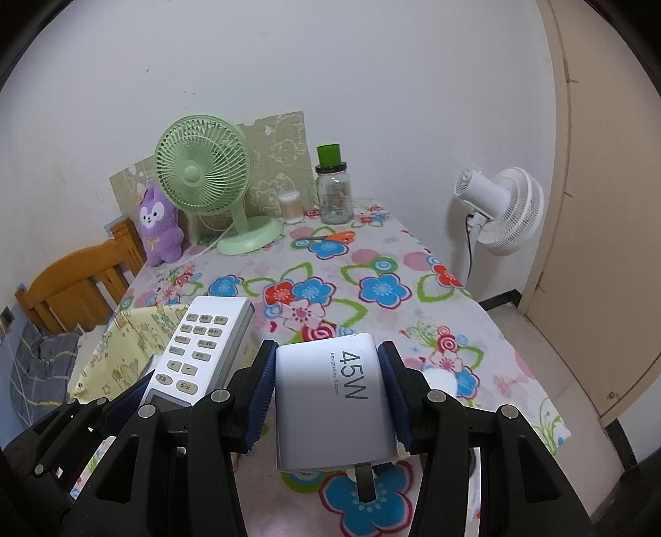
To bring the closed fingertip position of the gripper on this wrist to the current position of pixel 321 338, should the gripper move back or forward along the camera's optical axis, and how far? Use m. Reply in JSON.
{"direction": "forward", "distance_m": 0.195}

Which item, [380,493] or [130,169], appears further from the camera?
[130,169]

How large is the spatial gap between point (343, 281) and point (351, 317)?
0.272 feet

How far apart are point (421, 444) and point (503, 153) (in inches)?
39.68

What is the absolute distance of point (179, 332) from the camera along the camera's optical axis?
0.135m

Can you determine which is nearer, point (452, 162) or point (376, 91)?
point (376, 91)

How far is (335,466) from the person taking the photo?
72mm

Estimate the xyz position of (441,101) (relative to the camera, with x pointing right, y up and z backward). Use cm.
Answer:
(33.4, 54.0, -55.7)

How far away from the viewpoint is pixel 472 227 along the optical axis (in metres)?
0.658

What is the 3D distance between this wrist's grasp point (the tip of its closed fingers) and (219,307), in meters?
0.072

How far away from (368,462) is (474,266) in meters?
1.132

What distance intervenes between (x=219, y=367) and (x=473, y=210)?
764 millimetres

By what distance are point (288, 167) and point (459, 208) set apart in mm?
596

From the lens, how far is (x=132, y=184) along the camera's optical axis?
52.6cm

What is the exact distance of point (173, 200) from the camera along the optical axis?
45.0 cm

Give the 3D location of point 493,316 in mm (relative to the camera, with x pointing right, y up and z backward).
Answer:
(898, -180, -1167)

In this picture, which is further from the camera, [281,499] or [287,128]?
[287,128]

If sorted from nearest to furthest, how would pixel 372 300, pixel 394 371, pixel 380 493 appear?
pixel 394 371
pixel 380 493
pixel 372 300

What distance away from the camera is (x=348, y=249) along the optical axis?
49.3 cm

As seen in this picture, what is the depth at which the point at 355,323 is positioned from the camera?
1.111ft

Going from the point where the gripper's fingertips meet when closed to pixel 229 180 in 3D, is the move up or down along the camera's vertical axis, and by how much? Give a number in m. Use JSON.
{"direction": "up", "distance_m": 0.226}

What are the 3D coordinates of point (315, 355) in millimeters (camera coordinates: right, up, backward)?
(-5, -30, -103)

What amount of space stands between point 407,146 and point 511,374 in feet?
2.135

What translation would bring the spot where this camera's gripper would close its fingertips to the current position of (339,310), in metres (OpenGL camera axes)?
(0.014, -0.002, -0.234)

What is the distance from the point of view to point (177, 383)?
0.108 m

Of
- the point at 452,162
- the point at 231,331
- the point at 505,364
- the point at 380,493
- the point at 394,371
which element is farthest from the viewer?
the point at 452,162

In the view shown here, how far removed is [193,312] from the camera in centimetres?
14.5
